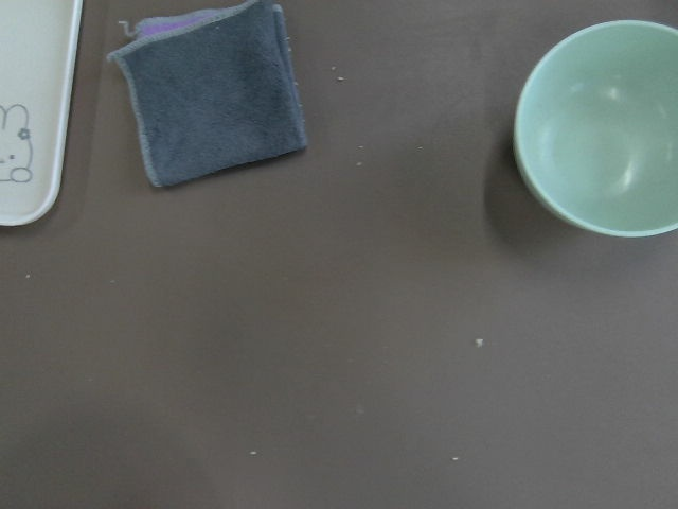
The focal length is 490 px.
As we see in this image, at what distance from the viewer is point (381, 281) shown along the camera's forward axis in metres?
0.36

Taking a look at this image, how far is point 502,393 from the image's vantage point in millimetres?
343

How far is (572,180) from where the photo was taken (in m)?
0.34

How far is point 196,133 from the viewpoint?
1.222 ft

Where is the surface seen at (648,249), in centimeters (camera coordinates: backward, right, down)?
(-34.0, 21.5, -0.2)

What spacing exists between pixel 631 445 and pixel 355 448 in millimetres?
188

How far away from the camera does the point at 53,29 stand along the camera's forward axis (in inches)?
15.55

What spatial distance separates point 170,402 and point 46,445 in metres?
0.10

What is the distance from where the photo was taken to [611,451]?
0.33 m

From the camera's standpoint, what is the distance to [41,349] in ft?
1.24

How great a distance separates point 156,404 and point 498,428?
24.9 cm

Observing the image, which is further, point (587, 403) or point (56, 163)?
point (56, 163)

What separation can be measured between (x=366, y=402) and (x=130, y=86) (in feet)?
0.98

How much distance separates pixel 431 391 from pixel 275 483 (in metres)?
0.13

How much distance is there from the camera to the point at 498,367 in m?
0.34

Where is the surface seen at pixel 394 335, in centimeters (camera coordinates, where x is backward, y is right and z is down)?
(-35.3, 3.9, 6.0)

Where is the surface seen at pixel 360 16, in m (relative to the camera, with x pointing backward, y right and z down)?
(-0.373, 0.015, -0.180)

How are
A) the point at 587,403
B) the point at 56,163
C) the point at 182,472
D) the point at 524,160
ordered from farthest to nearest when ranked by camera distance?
the point at 56,163 → the point at 182,472 → the point at 587,403 → the point at 524,160

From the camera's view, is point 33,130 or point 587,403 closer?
point 587,403

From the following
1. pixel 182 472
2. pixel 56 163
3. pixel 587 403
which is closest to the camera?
pixel 587 403

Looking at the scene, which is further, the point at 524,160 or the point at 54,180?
the point at 54,180

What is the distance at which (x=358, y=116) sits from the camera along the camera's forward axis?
0.37 meters

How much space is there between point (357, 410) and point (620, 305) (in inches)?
7.78
